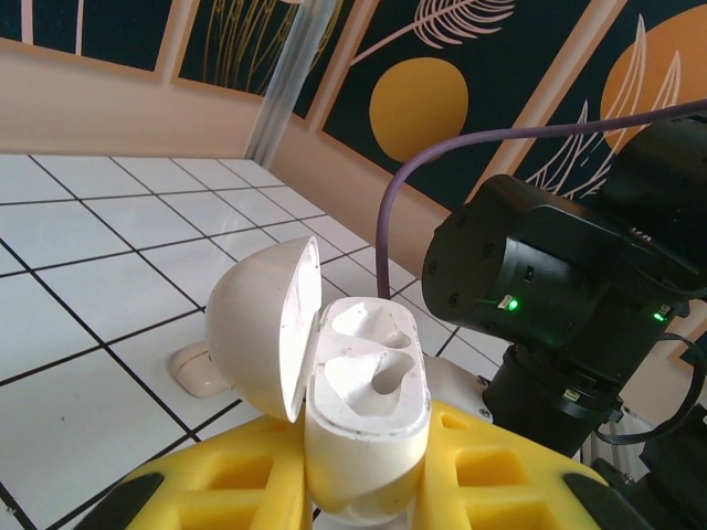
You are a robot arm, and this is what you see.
Input: How wide is the lid, for grasping purposes in cm?
Output: 1.9 cm
Input: Report the longest visible dimension of the lid. Report lengths in cm.
Output: 2.9 cm
Input: What's the length of the vector from the charging case at (349, 356) to the lid at (263, 306) in cm?
Output: 1.8 cm
